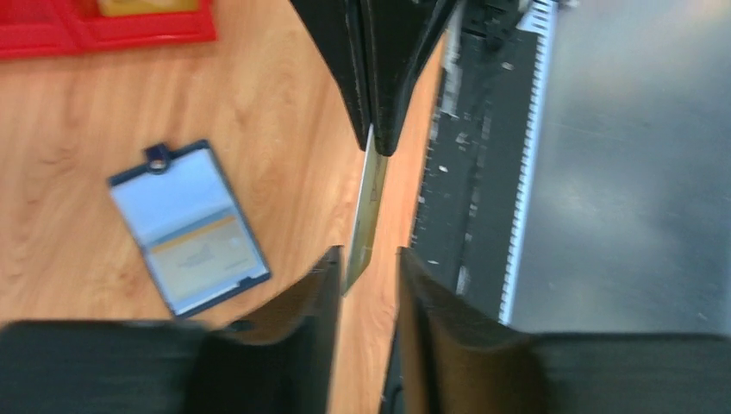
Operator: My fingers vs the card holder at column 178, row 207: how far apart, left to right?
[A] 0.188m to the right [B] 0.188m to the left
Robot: B
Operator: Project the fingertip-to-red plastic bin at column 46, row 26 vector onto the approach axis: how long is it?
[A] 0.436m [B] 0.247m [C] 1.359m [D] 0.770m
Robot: B
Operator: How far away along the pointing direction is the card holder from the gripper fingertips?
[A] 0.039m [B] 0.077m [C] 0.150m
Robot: C
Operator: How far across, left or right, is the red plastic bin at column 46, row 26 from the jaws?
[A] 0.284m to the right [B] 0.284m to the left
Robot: B
